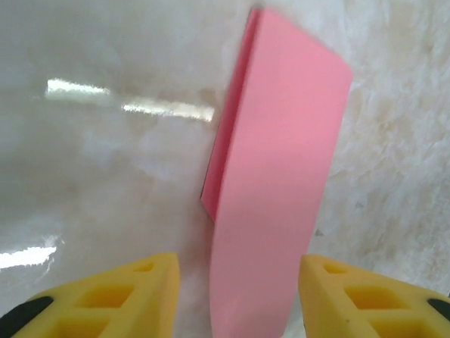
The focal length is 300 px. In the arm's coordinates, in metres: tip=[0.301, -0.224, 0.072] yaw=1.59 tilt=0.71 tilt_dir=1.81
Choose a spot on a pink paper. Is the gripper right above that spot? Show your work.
Pink paper: pixel (281, 121)
Spot straight below the gripper: (157, 203)
Error right in the picture ≈ 0.076 m
Error up in the picture ≈ 0.030 m
Picture right, in the arm's axes = (cos(yaw), sin(yaw)) = (cos(1.59), sin(1.59)) = (-0.019, 1.000)
Picture up, in the arm's axes = (-sin(yaw), cos(yaw)) = (-1.000, -0.019)
Move = error right * picture right + error up * picture up = 0.076 * (-0.019, 1.000) + 0.030 * (-1.000, -0.019) = (-0.031, 0.075) m
Target = tip + move = (0.301, -0.224) + (-0.031, 0.075) = (0.270, -0.149) m
Distance to move = sqrt((-0.031)^2 + 0.075^2) = 0.081 m
Lined up (within 0.02 m)? 0.081 >= 0.02, so no
